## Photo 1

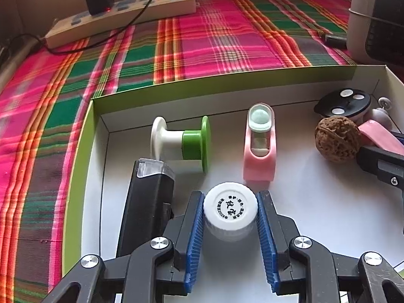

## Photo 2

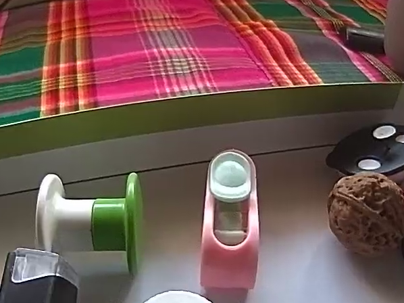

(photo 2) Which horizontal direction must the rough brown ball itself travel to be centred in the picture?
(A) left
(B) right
(A) left
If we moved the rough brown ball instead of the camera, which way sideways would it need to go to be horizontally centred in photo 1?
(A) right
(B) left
(B) left
